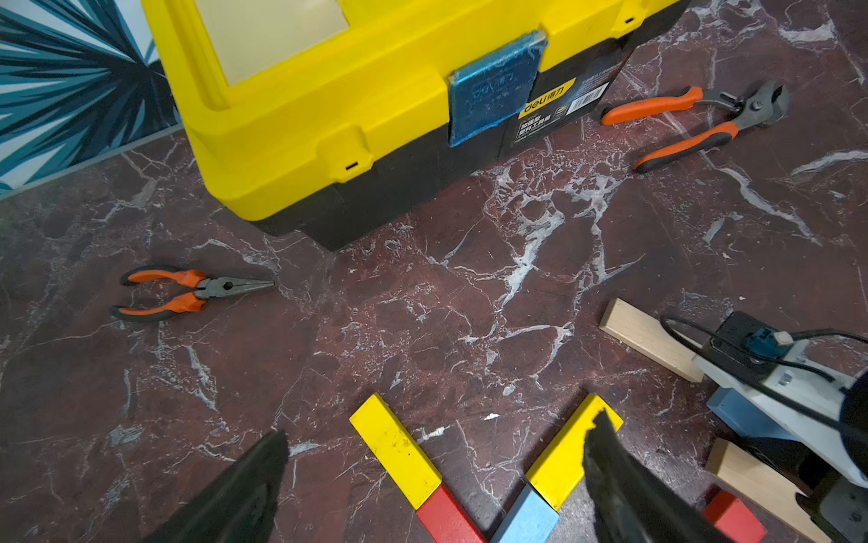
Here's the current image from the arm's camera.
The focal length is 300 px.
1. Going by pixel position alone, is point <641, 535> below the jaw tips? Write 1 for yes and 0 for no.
1.
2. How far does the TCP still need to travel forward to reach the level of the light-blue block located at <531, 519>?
Around 3 inches forward.
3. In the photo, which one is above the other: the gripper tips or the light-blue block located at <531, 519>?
In the photo, the gripper tips are above the light-blue block located at <531, 519>.
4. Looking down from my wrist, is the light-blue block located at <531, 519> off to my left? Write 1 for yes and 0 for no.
0
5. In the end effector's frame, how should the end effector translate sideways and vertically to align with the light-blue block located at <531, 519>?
Shift 3 inches right and 8 inches down.
